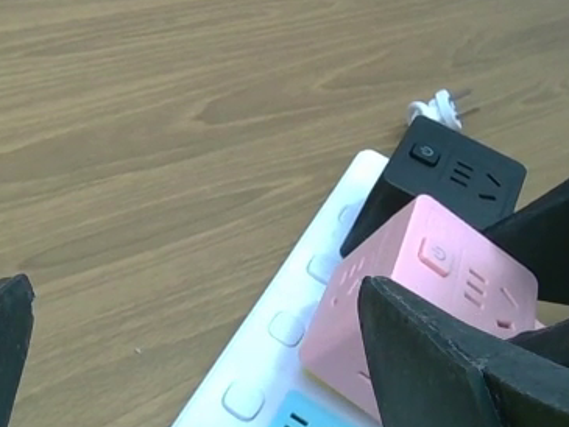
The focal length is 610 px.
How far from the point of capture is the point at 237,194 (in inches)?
14.39

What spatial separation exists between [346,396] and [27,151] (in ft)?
0.749

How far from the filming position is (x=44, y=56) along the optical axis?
1.317 ft

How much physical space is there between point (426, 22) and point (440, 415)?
51.2cm

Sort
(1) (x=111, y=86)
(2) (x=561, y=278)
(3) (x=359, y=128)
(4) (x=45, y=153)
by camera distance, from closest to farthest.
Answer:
(2) (x=561, y=278)
(4) (x=45, y=153)
(1) (x=111, y=86)
(3) (x=359, y=128)

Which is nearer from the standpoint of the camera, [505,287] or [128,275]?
[505,287]

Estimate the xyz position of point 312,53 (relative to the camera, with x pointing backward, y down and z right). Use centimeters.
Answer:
(-48.3, -12.5, 2.1)

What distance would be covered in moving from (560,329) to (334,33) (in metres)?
0.382

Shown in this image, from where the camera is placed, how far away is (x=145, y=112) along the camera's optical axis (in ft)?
1.284

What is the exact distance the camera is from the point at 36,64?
0.394 m

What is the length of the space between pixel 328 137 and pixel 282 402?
8.41 inches

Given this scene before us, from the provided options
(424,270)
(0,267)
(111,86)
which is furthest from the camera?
(111,86)

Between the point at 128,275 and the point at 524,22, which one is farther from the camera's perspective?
the point at 524,22

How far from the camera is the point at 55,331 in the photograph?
0.277m

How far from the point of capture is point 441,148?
0.298 meters

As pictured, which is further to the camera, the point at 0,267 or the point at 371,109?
the point at 371,109

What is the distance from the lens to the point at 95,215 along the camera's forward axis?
12.87 inches

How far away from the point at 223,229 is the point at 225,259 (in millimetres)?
21

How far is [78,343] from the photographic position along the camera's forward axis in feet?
0.909

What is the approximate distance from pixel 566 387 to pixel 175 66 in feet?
1.267

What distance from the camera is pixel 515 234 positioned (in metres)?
0.241

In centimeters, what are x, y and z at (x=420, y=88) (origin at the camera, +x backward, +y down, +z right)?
(-49.0, -9.8, 10.4)

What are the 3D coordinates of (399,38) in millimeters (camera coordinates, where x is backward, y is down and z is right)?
(-532, -149, 96)
